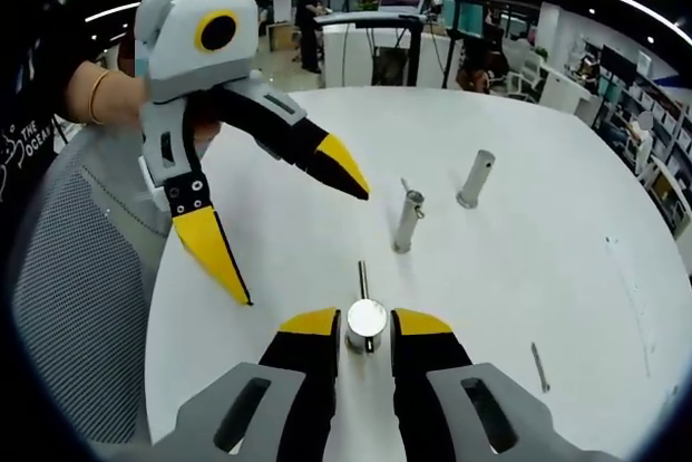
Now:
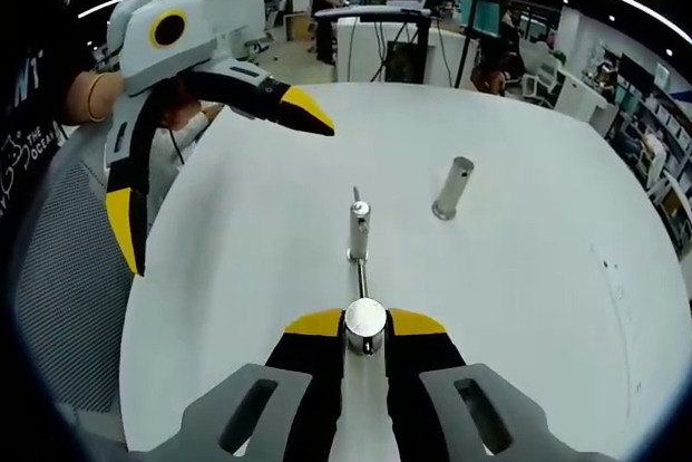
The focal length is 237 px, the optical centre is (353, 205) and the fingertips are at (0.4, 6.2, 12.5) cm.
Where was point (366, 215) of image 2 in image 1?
[420, 203]
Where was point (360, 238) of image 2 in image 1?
[411, 225]
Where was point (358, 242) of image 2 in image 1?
[409, 230]
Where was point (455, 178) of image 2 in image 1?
[479, 169]
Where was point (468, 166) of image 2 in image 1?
[491, 158]
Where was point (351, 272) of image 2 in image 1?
[399, 262]
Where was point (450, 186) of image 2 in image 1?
[474, 176]
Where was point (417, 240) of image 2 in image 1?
[449, 228]
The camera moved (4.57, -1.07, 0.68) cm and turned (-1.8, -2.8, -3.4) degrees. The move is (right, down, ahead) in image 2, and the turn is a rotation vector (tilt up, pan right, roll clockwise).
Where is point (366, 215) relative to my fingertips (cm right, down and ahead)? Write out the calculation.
Same point in image 1: (420, 203)
Lens distortion: small
Without the rotation = (420, 203) rotated by (1.8, 2.8, 3.4) degrees = (433, 200)
Disparity in x = 433 - 366 = 67 px
Pixels from centre = 433 - 353 = 80 px
Depth = (focal length × move right - pixels from centre × move ahead) / disparity = (237 × 4.57 - 80 × 0.68) / 67 = (1083.09 - 54.4) / 67 = 1028.69 / 67 = 15.4 cm
Right of the camera = (x - centre x) × depth / focal length = (366 - 353) × 15.4 / 237 = 0.8 cm
Down from the camera = (y - centre y) × depth / focal length = (215 - 205) × 15.4 / 237 = 0.6 cm
Offset = (right, down, depth) - fingertips = (0.8, 0.6, 15.4) - (0.4, 6.2, 12.5) = (0.4, -5.6, 2.9) cm
Between the fingers? no
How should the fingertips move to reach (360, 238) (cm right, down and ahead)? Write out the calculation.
Same point in image 1: (411, 225)
Lens distortion: small
Without the rotation = (411, 225) rotated by (1.8, 2.8, 3.4) degrees = (422, 222)
Disparity in x = 422 - 360 = 62 px
Pixels from centre = 422 - 353 = 69 px
Depth = (focal length × move right - pixels from centre × move ahead) / disparity = (237 × 4.57 - 69 × 0.68) / 62 = (1083.09 - 46.92) / 62 = 1036.17 / 62 = 16.7 cm
Right of the camera = (x - centre x) × depth / focal length = (360 - 353) × 16.7 / 237 = 0.5 cm
Down from the camera = (y - centre y) × depth / focal length = (238 - 205) × 16.7 / 237 = 2.3 cm
Offset = (right, down, depth) - fingertips = (0.5, 2.3, 16.7) - (0.4, 6.2, 12.5) = (0.1, -3.9, 4.2) cm
Between the fingers? no
